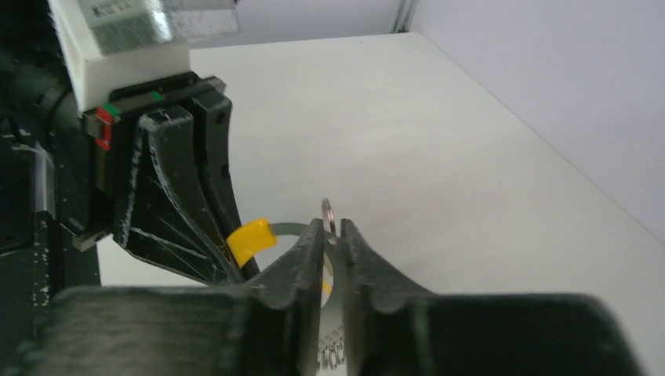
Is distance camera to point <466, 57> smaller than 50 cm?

no

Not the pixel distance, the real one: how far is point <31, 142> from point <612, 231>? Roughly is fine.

Roughly 78 cm.

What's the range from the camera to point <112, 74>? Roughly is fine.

Depth: 14 cm.

